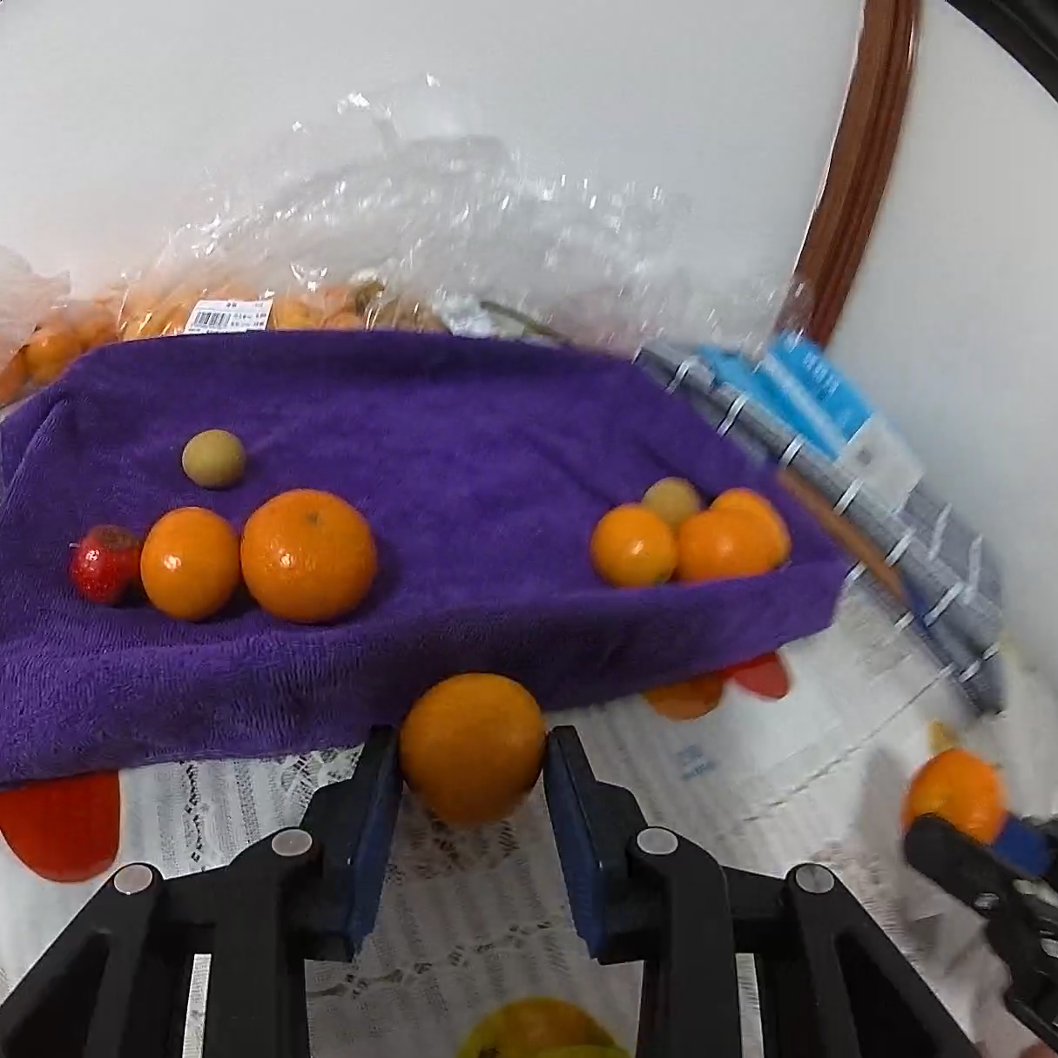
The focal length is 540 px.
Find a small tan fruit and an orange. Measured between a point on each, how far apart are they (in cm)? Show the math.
Small tan fruit: pixel (213, 458), depth ≈ 18.4 cm
Orange: pixel (473, 747), depth ≈ 11.0 cm
Difference in the image plane ≈ 13.2 cm
Depth difference = 18.4 − 11.0 = 7.4 cm
Total distance = √(difference in the image plane² + depth difference²) = √(13.2² + 7.4²) = 15.1 cm
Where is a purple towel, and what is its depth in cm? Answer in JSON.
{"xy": [394, 419], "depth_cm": 26.0}
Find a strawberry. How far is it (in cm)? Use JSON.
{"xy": [104, 562], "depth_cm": 12.9}
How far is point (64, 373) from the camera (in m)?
0.177
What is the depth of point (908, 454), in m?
0.284
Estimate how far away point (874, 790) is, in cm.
16.1
